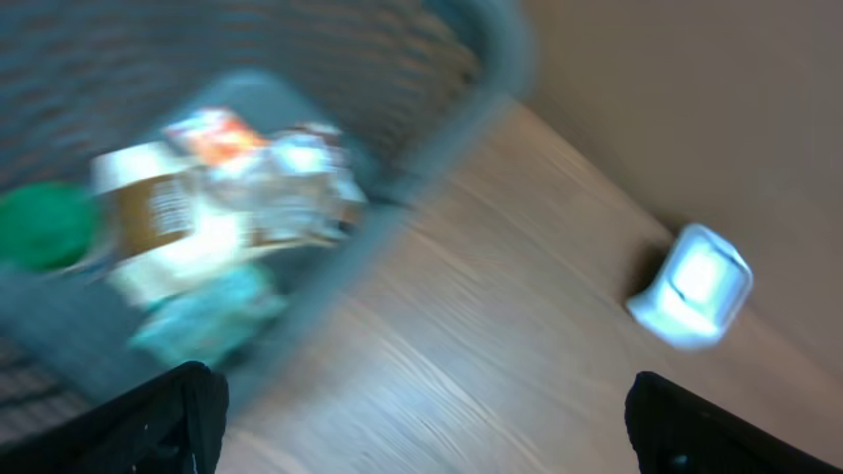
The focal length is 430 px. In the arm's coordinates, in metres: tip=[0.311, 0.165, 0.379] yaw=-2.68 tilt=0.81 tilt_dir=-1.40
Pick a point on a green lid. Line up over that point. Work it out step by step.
Green lid: at (48, 210)
Spot straight below the gripper: (315, 376)
Error right in the picture: about -0.218 m
Error up in the picture: about 0.122 m
Picture right, in the arm's axes = (cos(yaw), sin(yaw)) = (cos(-2.68), sin(-2.68)) = (-0.895, -0.445)
Picture up, in the arm's axes = (-sin(yaw), cos(yaw)) = (0.445, -0.895)
Move = error right * picture right + error up * picture up = -0.218 * (-0.895, -0.445) + 0.122 * (0.445, -0.895) = (0.249, -0.012) m
Target = tip + move = (0.311, 0.165) + (0.249, -0.012) = (0.560, 0.153) m
Distance to move = sqrt(0.249^2 + (-0.012)^2) = 0.249 m
Lined up to begin with (within 0.02 m)? 0.249 >= 0.02, so no
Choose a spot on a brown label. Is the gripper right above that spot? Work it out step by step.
Brown label: at (153, 206)
Spot straight below the gripper: (315, 376)
Error right in the picture: about -0.160 m
Error up in the picture: about 0.148 m
Picture right, in the arm's axes = (cos(yaw), sin(yaw)) = (cos(-2.68), sin(-2.68)) = (-0.895, -0.445)
Picture up, in the arm's axes = (-sin(yaw), cos(yaw)) = (0.445, -0.895)
Move = error right * picture right + error up * picture up = -0.160 * (-0.895, -0.445) + 0.148 * (0.445, -0.895) = (0.209, -0.061) m
Target = tip + move = (0.311, 0.165) + (0.209, -0.061) = (0.520, 0.104) m
Distance to move = sqrt(0.209^2 + (-0.061)^2) = 0.218 m
Lined up (within 0.02 m)? 0.218 >= 0.02, so no
